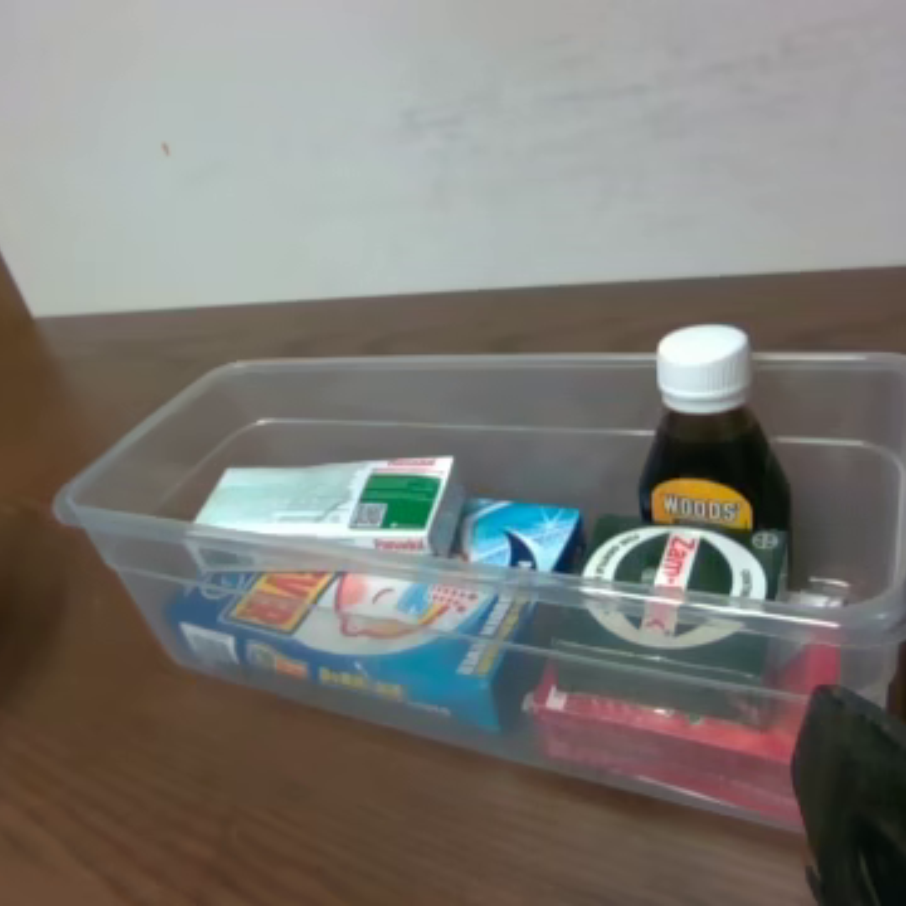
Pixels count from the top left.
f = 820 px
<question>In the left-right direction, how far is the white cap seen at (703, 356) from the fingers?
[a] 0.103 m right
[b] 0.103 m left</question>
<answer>a</answer>
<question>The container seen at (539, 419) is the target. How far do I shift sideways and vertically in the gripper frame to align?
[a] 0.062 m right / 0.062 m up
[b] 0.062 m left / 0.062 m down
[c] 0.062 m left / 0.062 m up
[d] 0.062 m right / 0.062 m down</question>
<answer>d</answer>
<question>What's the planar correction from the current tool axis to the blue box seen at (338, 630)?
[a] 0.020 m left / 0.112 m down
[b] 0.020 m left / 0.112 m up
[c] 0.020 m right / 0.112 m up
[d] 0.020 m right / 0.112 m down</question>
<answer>a</answer>
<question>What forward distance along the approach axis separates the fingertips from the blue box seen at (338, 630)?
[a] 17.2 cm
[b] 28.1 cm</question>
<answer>a</answer>
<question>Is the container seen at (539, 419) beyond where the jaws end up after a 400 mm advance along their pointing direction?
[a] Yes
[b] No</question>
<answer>b</answer>
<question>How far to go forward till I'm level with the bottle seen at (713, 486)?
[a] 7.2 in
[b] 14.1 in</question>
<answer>a</answer>
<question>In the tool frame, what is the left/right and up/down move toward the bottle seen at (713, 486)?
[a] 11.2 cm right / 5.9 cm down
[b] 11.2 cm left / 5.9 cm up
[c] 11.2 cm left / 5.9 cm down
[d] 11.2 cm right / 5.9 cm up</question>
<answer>a</answer>
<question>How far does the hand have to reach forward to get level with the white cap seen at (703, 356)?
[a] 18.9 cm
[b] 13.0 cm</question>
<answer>a</answer>
